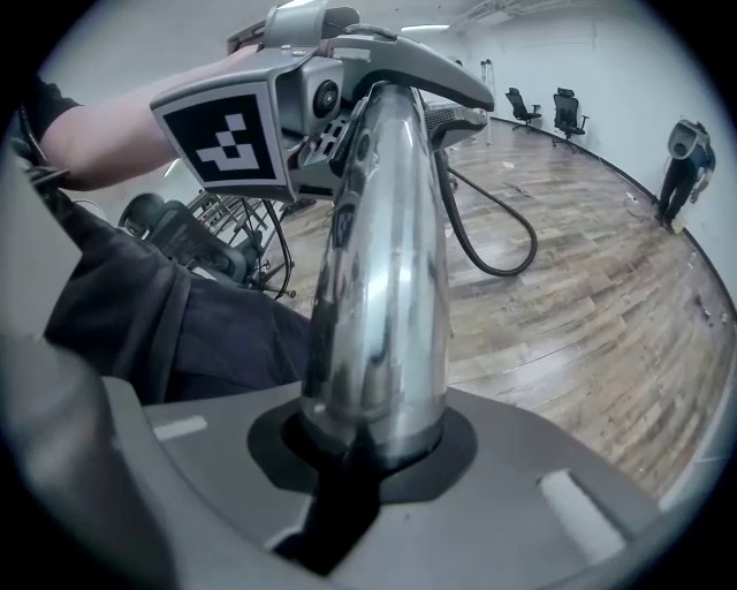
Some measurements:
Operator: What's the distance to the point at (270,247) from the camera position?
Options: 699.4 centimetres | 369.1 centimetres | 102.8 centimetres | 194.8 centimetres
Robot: 194.8 centimetres
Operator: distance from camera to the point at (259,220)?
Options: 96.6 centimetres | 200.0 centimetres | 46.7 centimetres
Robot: 200.0 centimetres
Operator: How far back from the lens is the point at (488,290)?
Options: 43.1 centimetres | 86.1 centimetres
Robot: 86.1 centimetres
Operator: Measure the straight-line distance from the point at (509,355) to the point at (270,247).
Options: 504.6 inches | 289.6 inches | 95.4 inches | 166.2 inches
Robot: 95.4 inches
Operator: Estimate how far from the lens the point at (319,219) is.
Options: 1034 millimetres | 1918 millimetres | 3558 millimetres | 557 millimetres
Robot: 1918 millimetres
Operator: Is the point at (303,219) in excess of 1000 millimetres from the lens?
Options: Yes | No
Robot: Yes
